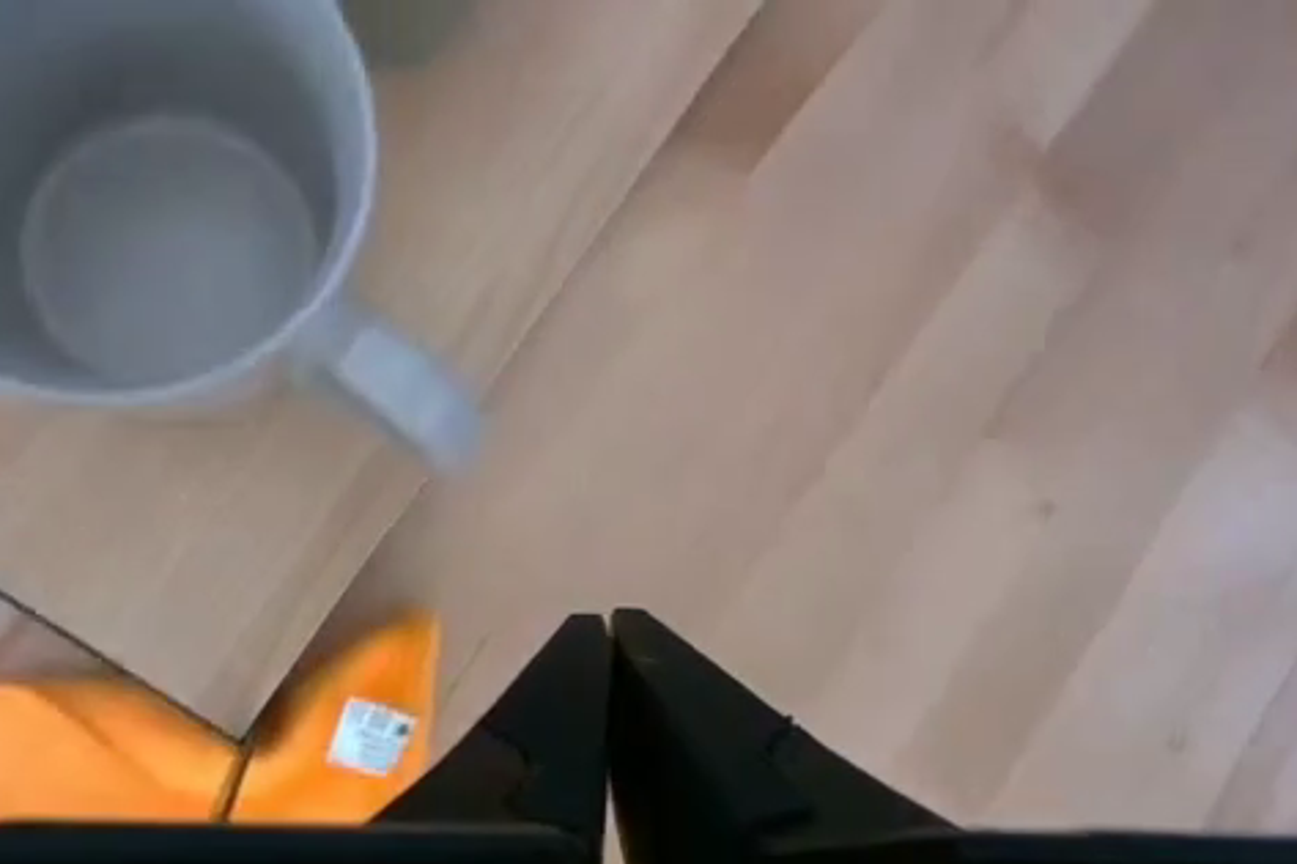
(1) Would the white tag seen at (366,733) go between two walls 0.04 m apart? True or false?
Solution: true
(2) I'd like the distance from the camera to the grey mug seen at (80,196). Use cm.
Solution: 25.0 cm
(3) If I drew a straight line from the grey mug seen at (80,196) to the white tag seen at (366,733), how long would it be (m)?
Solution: 0.178 m
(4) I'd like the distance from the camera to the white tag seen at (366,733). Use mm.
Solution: 276 mm
